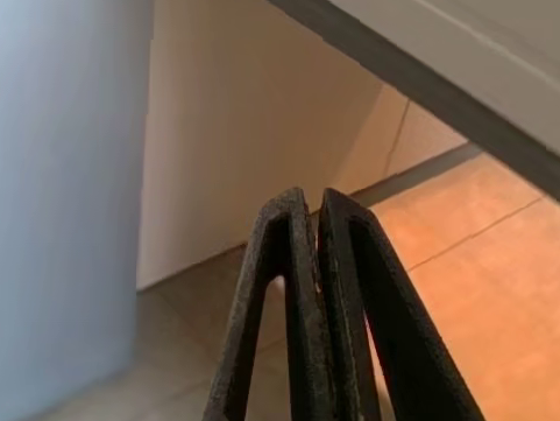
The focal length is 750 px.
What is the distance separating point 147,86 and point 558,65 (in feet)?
1.736

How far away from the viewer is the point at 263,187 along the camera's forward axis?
1.250 m

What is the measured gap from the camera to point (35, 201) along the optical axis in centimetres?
84.3

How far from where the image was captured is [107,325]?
3.580 ft

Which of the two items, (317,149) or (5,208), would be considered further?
(317,149)

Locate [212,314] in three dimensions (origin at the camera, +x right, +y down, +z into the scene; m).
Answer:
(-0.121, 0.182, 1.313)

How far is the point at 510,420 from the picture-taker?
1273 millimetres

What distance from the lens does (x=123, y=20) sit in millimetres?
771

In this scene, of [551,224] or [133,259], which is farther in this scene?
[551,224]

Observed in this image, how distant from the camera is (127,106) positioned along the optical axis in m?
0.847

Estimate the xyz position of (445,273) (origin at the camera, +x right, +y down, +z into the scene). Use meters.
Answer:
(0.323, 0.124, 1.490)

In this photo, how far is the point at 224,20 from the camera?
946mm

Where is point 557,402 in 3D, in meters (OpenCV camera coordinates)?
(0.483, 0.337, 1.317)

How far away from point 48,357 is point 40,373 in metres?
0.032

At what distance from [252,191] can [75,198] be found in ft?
1.340

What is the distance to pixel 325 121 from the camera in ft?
4.112

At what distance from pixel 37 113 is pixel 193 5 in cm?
23.8

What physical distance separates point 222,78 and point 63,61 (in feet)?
0.975

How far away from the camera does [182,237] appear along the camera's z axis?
47.18 inches

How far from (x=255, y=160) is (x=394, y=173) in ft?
1.434
